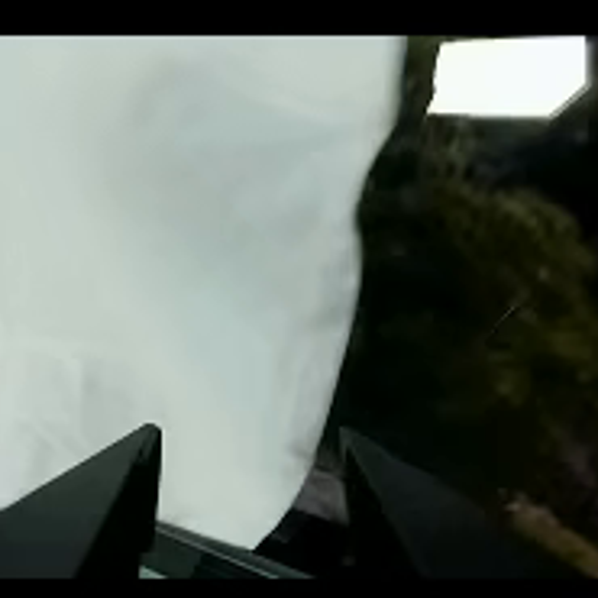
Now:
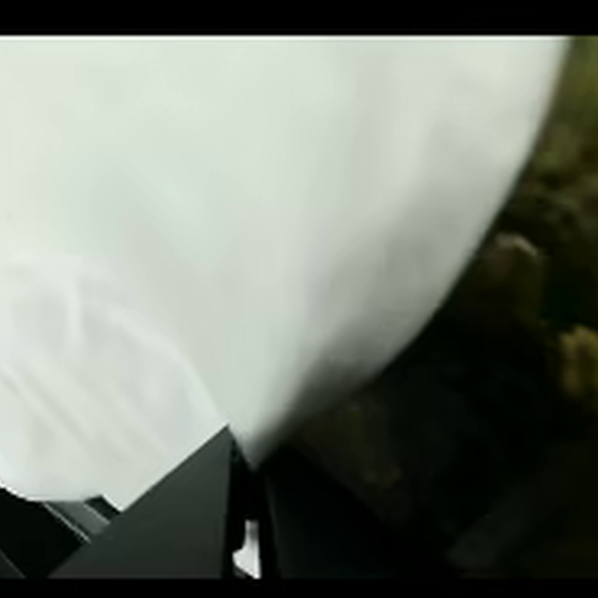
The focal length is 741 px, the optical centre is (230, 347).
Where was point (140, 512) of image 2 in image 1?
on the gripper
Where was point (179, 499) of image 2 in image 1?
on the gripper
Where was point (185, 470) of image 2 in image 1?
on the gripper
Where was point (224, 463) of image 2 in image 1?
on the gripper
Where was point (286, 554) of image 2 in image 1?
on the gripper
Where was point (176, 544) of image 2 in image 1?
on the gripper
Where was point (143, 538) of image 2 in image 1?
on the gripper
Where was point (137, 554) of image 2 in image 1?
on the gripper
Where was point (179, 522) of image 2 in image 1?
on the gripper
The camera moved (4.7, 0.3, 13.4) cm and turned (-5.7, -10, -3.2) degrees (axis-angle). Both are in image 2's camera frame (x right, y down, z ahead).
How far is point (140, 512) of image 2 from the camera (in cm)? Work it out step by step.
In image 1: it moves with the camera, so can't triangulate
Depth ≈ 11.5 cm
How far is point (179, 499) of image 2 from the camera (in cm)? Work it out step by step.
In image 1: it moves with the camera, so can't triangulate
Depth ≈ 12.0 cm
